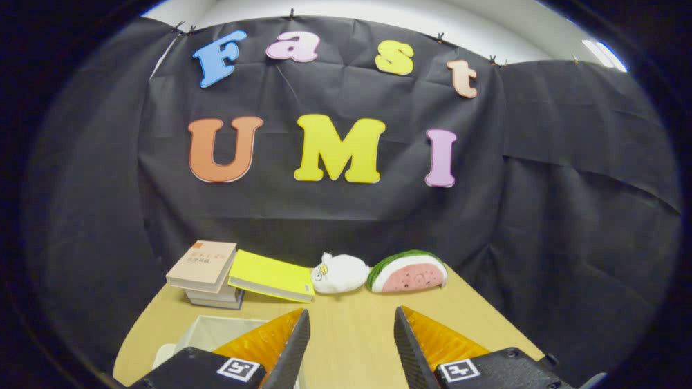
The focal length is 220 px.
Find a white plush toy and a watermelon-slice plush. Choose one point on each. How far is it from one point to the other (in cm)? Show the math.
White plush toy: pixel (341, 272), depth ≈ 66.0 cm
Watermelon-slice plush: pixel (408, 272), depth ≈ 67.7 cm
Gap in the image plane ≈ 21.3 cm
Depth gap = 67.7 - 66.0 = 1.7 cm
Total distance = √(gap in the image plane² + depth gap²) = √(21.3² + 1.7²) = 21.4 cm
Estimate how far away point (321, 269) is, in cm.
67.3
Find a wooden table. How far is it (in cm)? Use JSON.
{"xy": [349, 367], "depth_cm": 38.2}
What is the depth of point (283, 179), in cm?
78.3
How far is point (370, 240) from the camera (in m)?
0.935
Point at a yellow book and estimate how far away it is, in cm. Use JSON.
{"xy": [271, 275], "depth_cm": 60.5}
